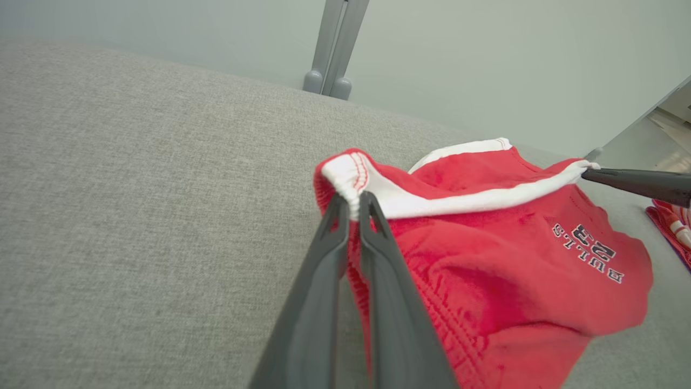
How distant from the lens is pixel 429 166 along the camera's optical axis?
23.7 centimetres

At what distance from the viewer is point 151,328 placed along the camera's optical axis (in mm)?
109

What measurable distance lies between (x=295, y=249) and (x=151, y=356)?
0.254ft

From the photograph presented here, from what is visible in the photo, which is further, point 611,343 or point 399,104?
point 399,104

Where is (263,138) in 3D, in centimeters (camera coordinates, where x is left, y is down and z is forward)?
(6.4, -3.6, 20.4)

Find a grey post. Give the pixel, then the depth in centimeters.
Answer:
(332, 49), 54.5 centimeters

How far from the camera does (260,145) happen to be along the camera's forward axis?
197mm

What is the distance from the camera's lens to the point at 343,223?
0.277ft

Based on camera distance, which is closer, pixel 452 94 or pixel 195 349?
pixel 195 349

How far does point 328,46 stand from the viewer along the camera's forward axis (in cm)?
53.9

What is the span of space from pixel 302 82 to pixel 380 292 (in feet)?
1.948

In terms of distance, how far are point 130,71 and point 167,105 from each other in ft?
0.196

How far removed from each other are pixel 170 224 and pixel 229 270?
4.2cm

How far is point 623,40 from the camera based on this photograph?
0.586 m

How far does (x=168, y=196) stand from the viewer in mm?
149

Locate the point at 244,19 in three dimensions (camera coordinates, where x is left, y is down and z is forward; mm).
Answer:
(190, -309, 484)

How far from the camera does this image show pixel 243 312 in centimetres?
12.4

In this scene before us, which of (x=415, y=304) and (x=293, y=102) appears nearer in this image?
(x=415, y=304)
